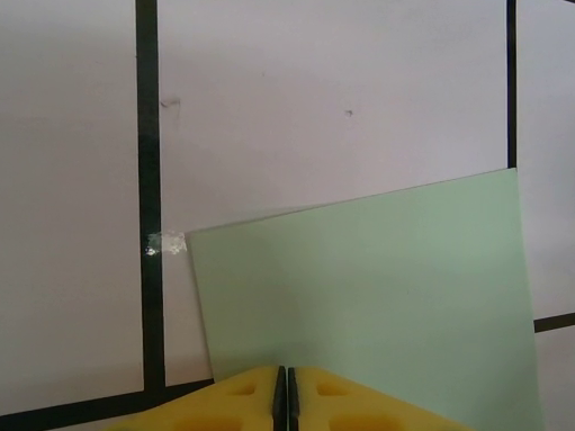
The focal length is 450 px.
### What is the depth value of the surface at (54,177) in cm?
About 7.6 centimeters

### Estimate the distance that separates the surface at (457,412) and the surface at (246,78). [cm]
About 10.1 centimeters

### Give me the range from the camera to the surface at (457,412). [cm]
About 11.8 centimeters

### Find the distance between the surface at (177,10) and the camera. [cm]
About 8.5 centimeters

### Please report the distance between the lens and the surface at (558,145). [cm]
About 13.6 centimeters

### Compute the depth of the surface at (246,78) in camera coordinates. [cm]
About 9.1 centimeters

